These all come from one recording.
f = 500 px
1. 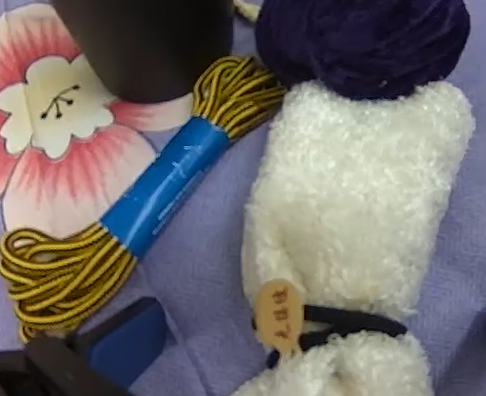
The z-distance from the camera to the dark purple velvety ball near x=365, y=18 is 14.0 centimetres.
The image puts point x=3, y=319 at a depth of 15.9 centimetres.
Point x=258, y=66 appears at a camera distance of 18.5 centimetres.
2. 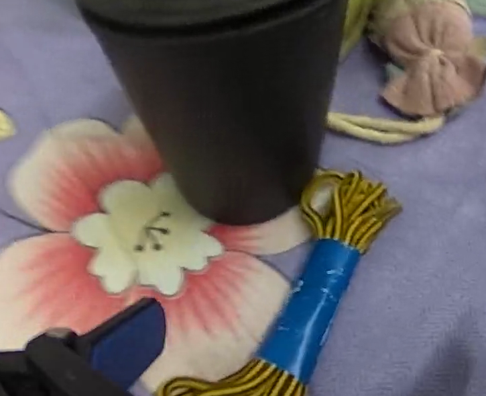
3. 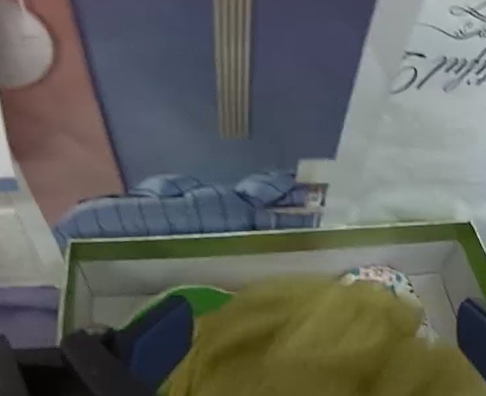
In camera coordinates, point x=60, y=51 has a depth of 19.6 centimetres.
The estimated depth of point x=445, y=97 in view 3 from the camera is 26.6 centimetres.
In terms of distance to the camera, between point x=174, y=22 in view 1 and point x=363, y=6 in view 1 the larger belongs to point x=174, y=22 in view 1.
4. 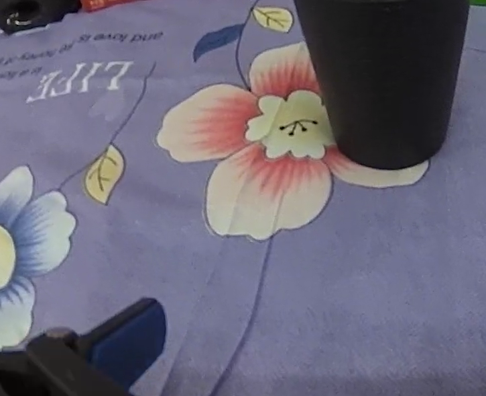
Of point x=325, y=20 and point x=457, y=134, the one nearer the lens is point x=325, y=20.
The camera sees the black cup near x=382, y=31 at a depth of 18.6 centimetres.
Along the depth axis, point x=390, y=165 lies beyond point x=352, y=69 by 3.9 centimetres.
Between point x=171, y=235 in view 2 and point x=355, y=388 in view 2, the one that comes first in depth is point x=355, y=388 in view 2.
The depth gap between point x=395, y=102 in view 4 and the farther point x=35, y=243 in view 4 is 5.2 centimetres.
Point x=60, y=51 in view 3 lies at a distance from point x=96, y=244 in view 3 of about 14.2 centimetres.
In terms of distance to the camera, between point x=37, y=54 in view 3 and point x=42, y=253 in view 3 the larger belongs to point x=42, y=253 in view 3.
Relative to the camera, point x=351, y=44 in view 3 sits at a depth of 19.0 centimetres.
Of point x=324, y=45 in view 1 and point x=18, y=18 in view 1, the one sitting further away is point x=18, y=18 in view 1.
